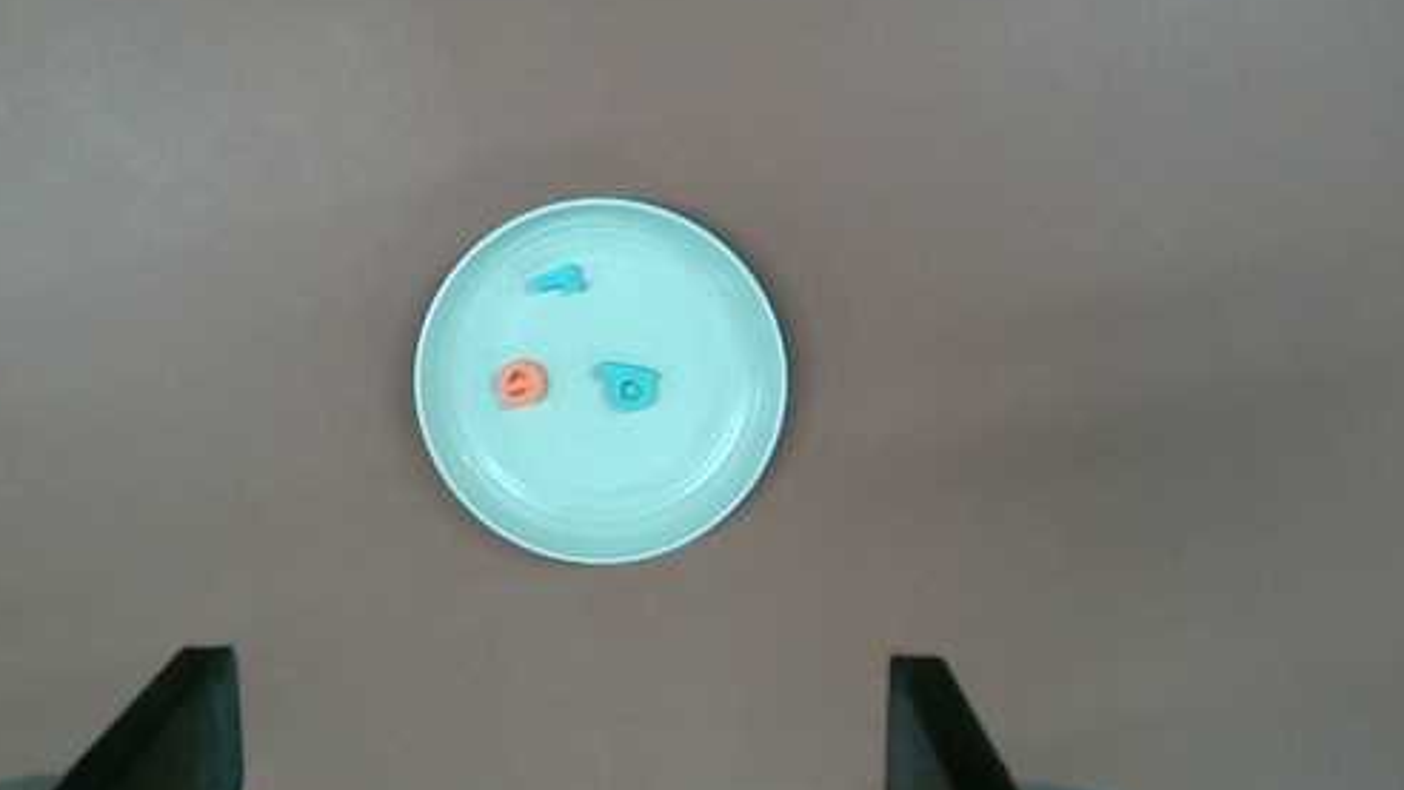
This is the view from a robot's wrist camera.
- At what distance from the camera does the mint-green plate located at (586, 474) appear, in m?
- 0.618 meters.
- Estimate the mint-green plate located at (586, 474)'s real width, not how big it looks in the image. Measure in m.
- 0.200 meters.
